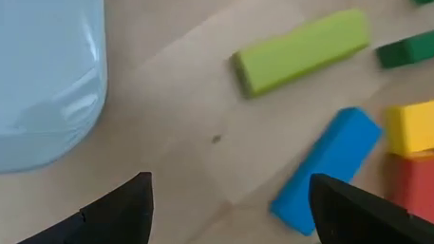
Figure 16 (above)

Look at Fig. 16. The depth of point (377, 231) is 71mm.
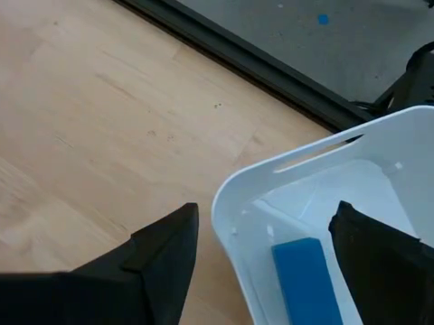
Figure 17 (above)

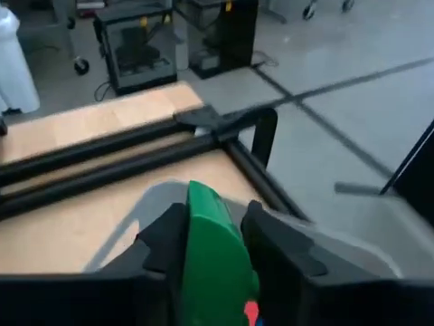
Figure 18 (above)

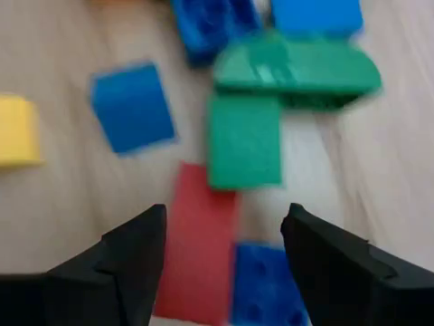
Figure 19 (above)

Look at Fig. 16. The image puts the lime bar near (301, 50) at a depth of 168mm.
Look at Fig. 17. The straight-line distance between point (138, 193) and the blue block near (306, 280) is 134mm.
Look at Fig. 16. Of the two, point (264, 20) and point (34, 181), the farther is point (264, 20).
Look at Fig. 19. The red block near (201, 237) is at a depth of 112mm.
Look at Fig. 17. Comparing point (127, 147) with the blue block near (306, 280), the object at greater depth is point (127, 147).
